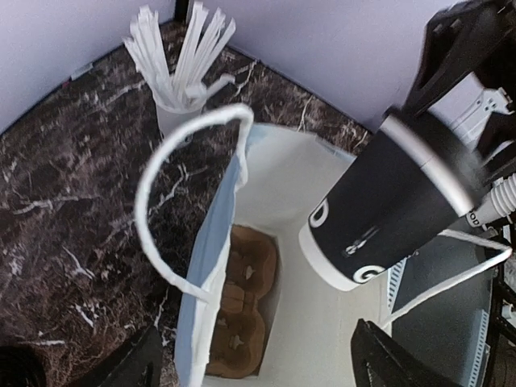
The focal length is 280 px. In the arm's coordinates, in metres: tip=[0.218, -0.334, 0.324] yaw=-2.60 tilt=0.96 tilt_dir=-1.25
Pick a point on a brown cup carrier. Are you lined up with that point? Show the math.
Brown cup carrier: at (239, 334)
Spot straight below the gripper: (194, 335)
Gap right in the picture: about 0.058 m
Gap up in the picture: about 0.002 m
Picture right, in the arm's axes = (cos(yaw), sin(yaw)) = (cos(-2.60), sin(-2.60)) = (-0.857, -0.516)
Picture up, in the arm's axes = (-sin(yaw), cos(yaw)) = (0.516, -0.857)
Move = gap right * picture right + gap up * picture up = 0.058 * (-0.857, -0.516) + 0.002 * (0.516, -0.857) = (-0.049, -0.032) m
Goal = tip + move = (0.218, -0.334) + (-0.049, -0.032) = (0.169, -0.366) m
Length of the move = sqrt((-0.049)^2 + (-0.032)^2) = 0.059 m
Lined up (within 0.02 m)? 0.059 >= 0.02, so no
